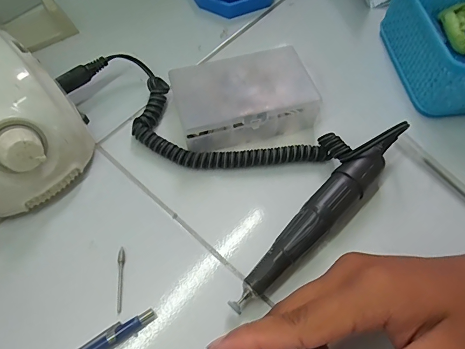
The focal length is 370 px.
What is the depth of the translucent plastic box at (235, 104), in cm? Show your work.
Opposite edges: (177, 112), (314, 85)
Physical size ≈ 12.1 cm
Size in pixels = √((314 − 177)² + (112 − 85)²) = 140 px
Distance from the camera = focal length × physical size ÷ size in pixels = 370 × 12.1 ÷ 140 = 32.0 cm
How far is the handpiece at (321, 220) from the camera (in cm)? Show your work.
Opposite edges: (406, 122), (238, 314)
Physical size ≈ 19.1 cm
Size in pixels = √((406 − 238)² + (314 − 122)²) = 255 px
Distance from the camera = focal length × physical size ÷ size in pixels = 370 × 19.1 ÷ 255 = 27.7 cm
